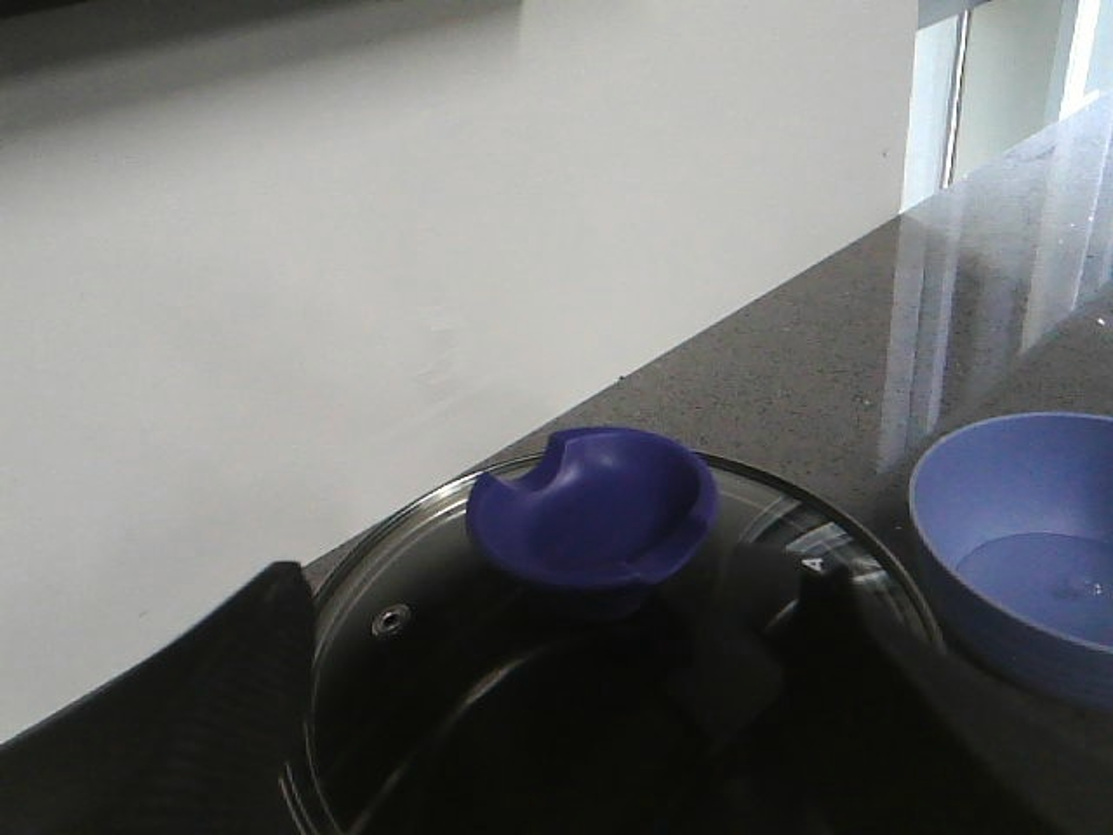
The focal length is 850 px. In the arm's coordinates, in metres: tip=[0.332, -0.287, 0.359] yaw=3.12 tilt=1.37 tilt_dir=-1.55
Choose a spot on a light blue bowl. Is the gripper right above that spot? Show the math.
Light blue bowl: pixel (1011, 496)
Spot straight below the gripper: below the image
Error right in the image ≈ 0.191 m
Error up in the image ≈ 0.239 m
Image right, in the arm's axes = (cos(yaw), sin(yaw)) = (cos(3.12), sin(3.12)) = (-1.000, 0.022)
Image up, in the arm's axes = (-sin(yaw), cos(yaw)) = (-0.022, -1.000)
Move = error right × image right + error up × image up = 0.191 × (-1.000, 0.022) + 0.239 × (-0.022, -1.000) = (-0.196, -0.235) m
Target = tip + move = (0.332, -0.287) + (-0.196, -0.235) = (0.136, -0.522) m
Distance to move = √((-0.196)² + (-0.235)²) = 0.306 m
Lined up (within 0.02 m)? 0.306 ≥ 0.02, so no
